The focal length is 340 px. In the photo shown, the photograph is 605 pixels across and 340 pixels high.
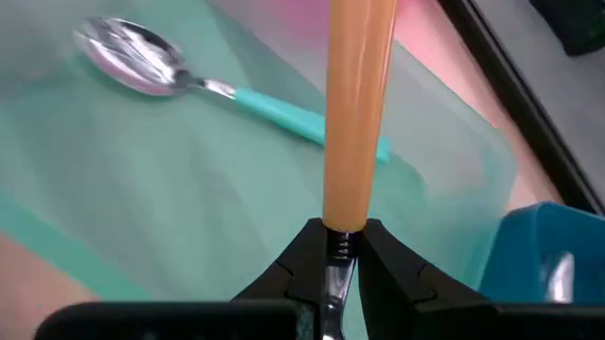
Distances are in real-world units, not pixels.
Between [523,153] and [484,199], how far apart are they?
7.8 centimetres

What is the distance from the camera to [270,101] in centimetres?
21.8

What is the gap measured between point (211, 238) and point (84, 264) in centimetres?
6.1

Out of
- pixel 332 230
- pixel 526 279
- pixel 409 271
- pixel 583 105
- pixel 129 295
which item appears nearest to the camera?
pixel 409 271

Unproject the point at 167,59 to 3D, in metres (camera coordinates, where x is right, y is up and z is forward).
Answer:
(-0.079, 0.064, 0.202)

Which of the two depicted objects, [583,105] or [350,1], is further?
[583,105]

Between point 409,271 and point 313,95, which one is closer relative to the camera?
point 409,271

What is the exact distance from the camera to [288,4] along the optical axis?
26.2 centimetres

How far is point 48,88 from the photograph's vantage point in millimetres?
183

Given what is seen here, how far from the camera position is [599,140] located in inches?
74.20

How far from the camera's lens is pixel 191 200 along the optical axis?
0.192 meters

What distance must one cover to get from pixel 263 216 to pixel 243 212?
0.012m

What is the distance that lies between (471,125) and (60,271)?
0.309 metres

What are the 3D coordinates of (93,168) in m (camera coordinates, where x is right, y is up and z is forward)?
(-0.109, 0.001, 0.179)

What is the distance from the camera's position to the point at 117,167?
18.3cm

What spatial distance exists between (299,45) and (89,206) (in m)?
0.172

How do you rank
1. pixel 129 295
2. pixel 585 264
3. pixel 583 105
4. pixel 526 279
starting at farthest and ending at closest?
pixel 583 105, pixel 585 264, pixel 526 279, pixel 129 295

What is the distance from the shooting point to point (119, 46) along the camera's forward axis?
0.191 metres

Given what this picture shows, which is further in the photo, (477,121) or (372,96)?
(477,121)

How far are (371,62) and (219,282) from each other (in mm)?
147

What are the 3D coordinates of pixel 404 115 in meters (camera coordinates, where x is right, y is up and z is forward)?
(0.082, 0.043, 0.273)

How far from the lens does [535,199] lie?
11.84 inches

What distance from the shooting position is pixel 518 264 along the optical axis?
0.660 feet
